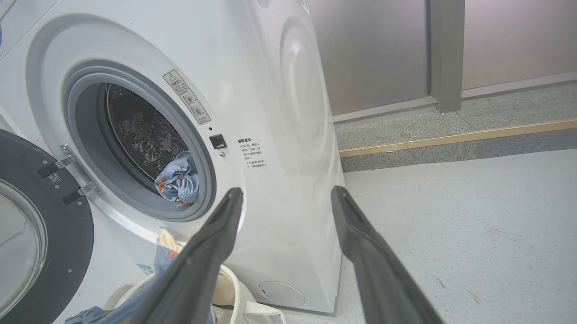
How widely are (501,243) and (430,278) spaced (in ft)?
0.701

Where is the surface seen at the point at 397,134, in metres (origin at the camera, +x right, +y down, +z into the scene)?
(0.484, -0.117, 0.959)

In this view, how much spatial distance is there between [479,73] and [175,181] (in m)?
1.262

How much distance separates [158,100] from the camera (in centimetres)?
33.5

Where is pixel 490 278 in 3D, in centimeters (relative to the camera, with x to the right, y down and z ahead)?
(46.9, 26.7, 48.6)

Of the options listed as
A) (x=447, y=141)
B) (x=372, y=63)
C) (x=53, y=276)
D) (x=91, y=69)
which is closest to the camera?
(x=91, y=69)

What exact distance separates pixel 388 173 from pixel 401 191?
132mm

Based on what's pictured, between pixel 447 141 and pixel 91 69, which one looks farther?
pixel 447 141

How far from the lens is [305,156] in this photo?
0.418 m

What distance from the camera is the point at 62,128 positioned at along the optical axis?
0.445m

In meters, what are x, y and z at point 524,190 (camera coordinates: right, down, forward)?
(0.740, 0.089, 0.656)

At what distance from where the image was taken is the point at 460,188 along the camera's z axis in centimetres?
74.2

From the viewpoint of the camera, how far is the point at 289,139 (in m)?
0.347

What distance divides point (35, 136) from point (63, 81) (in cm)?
18.4

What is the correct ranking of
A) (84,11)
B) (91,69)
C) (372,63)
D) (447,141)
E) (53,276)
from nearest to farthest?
(84,11), (91,69), (53,276), (447,141), (372,63)

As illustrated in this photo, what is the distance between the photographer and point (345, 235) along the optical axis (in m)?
0.087

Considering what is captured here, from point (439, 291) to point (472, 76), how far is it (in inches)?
37.40

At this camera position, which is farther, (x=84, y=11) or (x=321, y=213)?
(x=321, y=213)

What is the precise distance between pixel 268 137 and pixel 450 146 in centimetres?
85.3

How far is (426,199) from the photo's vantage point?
74.6 centimetres

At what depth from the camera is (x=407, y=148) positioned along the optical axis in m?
0.900

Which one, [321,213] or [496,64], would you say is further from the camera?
[496,64]

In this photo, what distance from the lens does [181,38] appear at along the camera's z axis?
0.860 feet
